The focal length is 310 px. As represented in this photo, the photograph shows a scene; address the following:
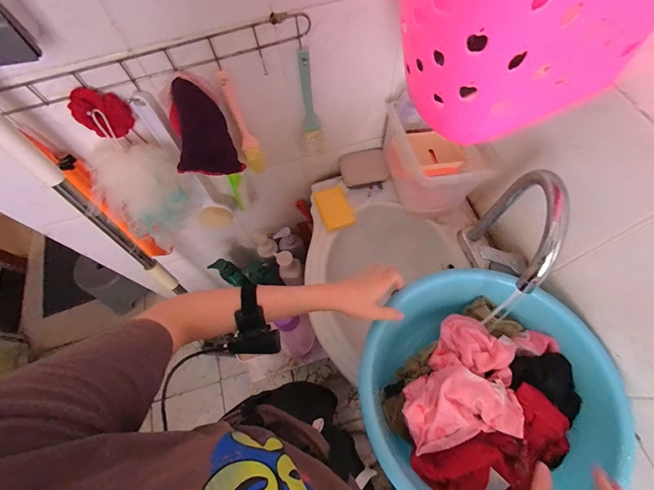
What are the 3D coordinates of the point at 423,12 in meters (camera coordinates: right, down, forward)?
(0.081, -0.196, 0.263)

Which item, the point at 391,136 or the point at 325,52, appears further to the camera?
the point at 391,136

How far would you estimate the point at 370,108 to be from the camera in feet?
2.09

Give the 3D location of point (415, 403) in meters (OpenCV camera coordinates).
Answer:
(0.132, 0.237, 0.467)

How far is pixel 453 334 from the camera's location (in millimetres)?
552

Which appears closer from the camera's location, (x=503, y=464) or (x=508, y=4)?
(x=508, y=4)

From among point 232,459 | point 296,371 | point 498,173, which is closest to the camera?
point 232,459

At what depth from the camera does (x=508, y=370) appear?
50.6 centimetres

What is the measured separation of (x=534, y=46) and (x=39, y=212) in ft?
2.77

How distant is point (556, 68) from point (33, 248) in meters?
2.08

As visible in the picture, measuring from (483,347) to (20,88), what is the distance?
785 millimetres

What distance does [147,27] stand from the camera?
40.7 centimetres

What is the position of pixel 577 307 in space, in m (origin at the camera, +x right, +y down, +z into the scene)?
(0.400, 0.100, 0.501)

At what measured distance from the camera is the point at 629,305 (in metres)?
0.43

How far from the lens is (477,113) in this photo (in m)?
0.30

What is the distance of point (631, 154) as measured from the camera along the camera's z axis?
390 mm

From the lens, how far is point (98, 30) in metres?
0.39

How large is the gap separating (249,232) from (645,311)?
2.852ft

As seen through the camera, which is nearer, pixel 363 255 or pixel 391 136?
pixel 391 136

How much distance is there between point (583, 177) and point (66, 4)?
69.8 cm

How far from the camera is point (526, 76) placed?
0.897 ft

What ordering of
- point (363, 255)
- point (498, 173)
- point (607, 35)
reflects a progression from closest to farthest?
1. point (607, 35)
2. point (498, 173)
3. point (363, 255)

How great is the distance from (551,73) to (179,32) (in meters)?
0.44
